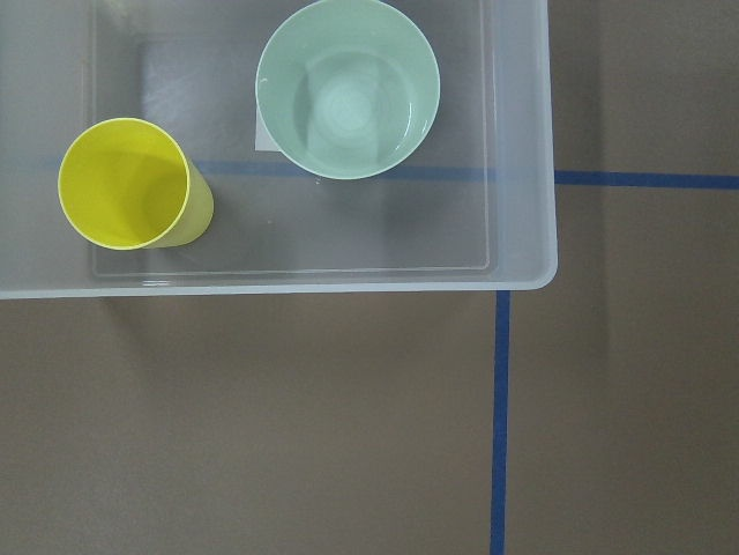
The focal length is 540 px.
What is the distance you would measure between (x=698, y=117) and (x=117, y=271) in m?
0.434

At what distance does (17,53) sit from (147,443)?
0.268m

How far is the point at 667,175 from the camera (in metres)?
0.385

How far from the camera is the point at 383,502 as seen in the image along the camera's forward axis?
38.1 cm

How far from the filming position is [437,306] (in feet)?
1.262

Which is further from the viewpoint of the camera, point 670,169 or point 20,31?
point 670,169

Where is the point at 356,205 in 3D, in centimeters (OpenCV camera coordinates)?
(-1.0, -5.4, 38.8)

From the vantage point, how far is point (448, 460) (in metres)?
0.381

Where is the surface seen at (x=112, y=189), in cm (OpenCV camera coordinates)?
(-16.8, -6.0, 35.0)

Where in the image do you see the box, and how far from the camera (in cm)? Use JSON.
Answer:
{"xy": [345, 285], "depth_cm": 29.4}

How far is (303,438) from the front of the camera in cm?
38.3

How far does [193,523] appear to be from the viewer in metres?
0.382

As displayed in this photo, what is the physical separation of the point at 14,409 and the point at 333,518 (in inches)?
9.57

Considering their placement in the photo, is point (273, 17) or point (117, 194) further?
point (273, 17)

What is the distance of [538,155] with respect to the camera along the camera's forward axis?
30.2cm

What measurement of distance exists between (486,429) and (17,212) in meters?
0.337

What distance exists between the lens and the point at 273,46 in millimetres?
351

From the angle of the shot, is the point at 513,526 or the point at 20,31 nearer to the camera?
the point at 20,31
